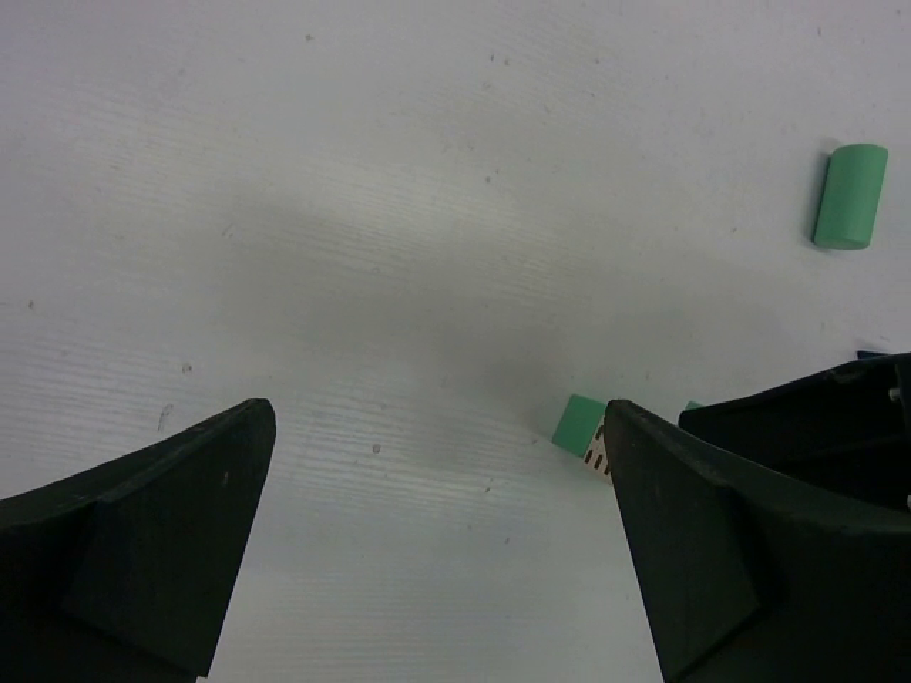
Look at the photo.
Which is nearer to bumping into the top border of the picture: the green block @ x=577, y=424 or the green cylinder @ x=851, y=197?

the green cylinder

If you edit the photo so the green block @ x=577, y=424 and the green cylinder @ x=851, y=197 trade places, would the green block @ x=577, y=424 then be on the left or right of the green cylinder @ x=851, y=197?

right

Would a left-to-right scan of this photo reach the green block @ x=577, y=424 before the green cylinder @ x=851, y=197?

yes

